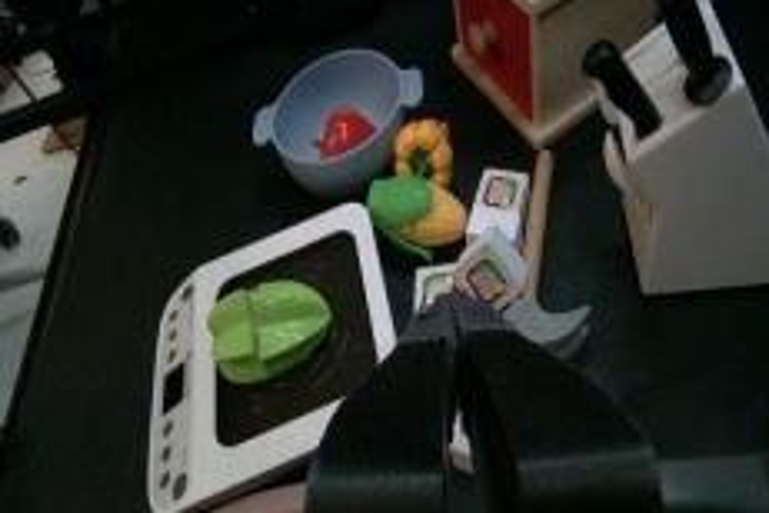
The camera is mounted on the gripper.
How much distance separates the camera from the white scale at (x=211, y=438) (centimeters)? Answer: 34.6 cm
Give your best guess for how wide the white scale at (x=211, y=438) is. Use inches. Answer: 7.3 in
